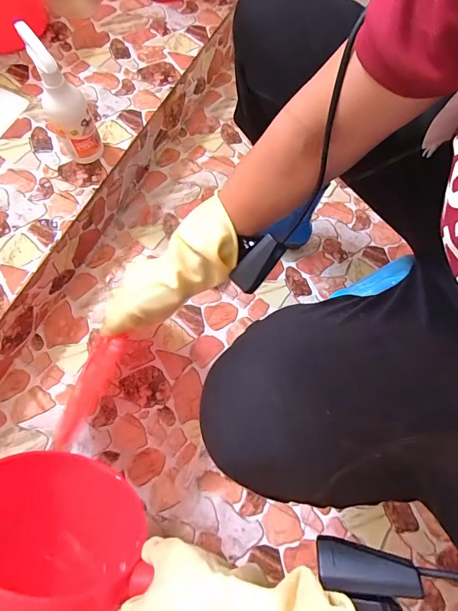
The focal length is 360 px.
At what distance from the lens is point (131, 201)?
2.611 feet

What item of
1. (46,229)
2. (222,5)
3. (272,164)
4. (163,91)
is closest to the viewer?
(272,164)

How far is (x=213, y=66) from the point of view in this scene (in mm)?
911

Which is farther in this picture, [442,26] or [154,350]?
[154,350]

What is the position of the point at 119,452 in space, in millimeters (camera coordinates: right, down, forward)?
(-196, 255, 662)

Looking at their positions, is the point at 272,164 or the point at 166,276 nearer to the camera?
the point at 272,164

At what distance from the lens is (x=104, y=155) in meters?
0.701

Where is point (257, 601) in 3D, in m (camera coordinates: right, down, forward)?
(0.018, 0.203, 0.278)

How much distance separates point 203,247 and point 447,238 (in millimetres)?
226

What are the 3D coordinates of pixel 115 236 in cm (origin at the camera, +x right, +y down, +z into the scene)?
(-25.7, -15.9, 78.0)

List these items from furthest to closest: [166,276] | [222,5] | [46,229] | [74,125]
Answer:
1. [222,5]
2. [46,229]
3. [74,125]
4. [166,276]

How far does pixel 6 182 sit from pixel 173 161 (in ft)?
1.224

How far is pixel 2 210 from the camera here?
2.116ft

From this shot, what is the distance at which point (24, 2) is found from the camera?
701mm

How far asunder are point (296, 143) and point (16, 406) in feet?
2.227

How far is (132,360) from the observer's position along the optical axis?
70.6cm

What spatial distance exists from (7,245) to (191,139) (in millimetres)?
494

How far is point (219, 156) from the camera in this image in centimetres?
84.6

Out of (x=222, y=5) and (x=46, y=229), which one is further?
(x=222, y=5)

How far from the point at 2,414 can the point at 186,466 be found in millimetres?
356

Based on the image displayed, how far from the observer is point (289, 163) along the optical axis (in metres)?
0.322

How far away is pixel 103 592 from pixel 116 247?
0.587 metres

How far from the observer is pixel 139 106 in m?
0.724
